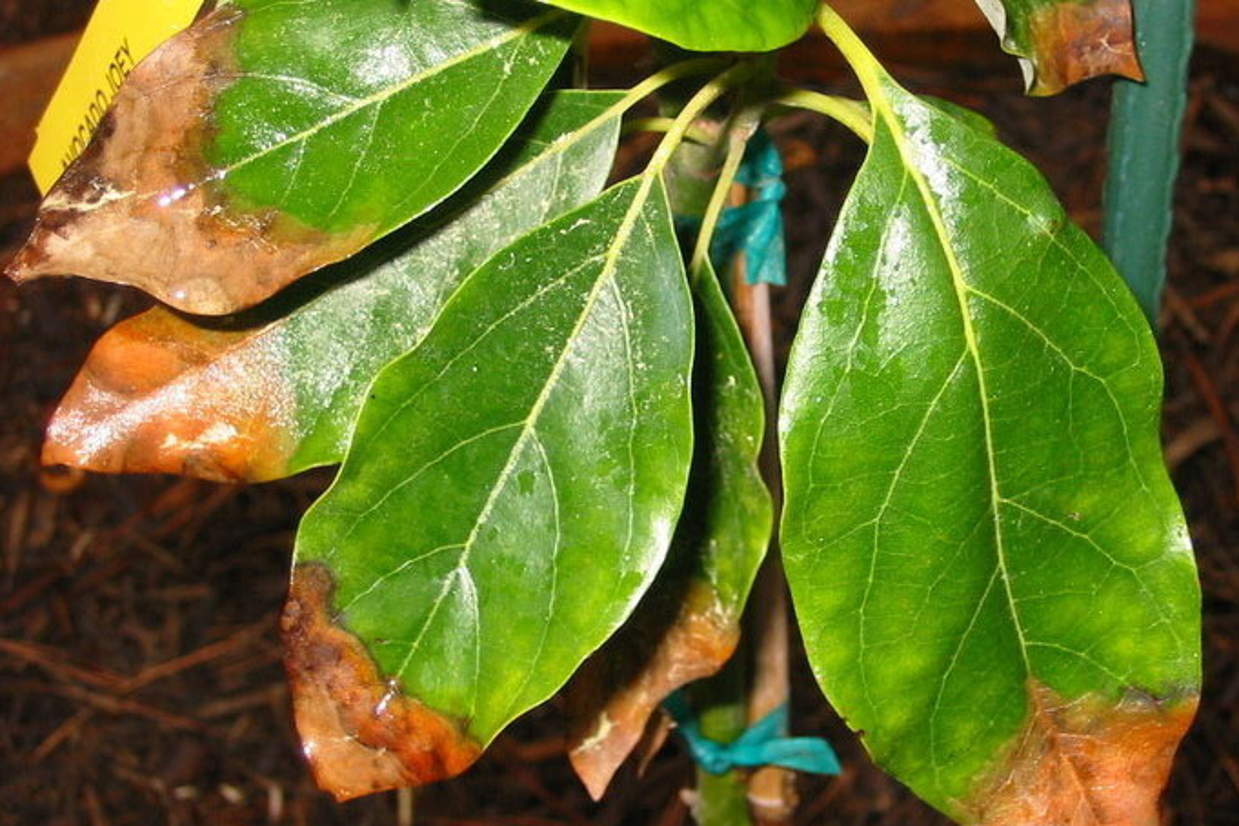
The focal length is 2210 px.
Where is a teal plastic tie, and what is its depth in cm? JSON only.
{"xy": [754, 745], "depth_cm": 54.2}
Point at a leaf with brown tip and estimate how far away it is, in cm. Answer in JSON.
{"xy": [992, 510], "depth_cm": 43.6}
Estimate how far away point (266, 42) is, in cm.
44.0
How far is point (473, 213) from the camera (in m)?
0.461
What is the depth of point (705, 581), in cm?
47.6
